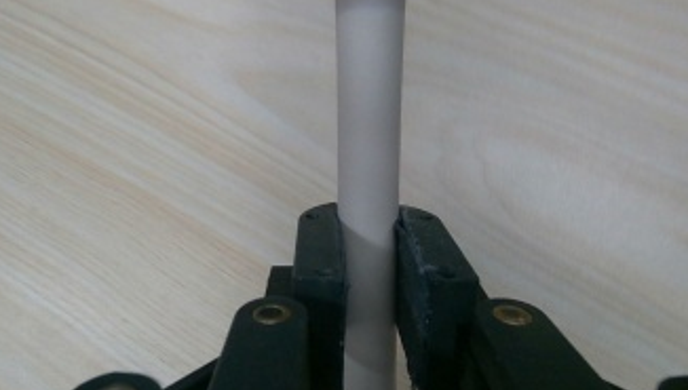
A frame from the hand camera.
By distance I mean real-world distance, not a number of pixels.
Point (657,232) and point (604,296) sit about 0.026 meters from each other.
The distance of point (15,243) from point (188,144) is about 0.072 meters.
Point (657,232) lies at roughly 0.142 meters from the camera.
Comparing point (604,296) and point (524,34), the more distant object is point (524,34).
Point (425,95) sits 0.159 meters from the camera.
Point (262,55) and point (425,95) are 0.060 meters apart.
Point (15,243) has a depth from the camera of 0.158 meters.
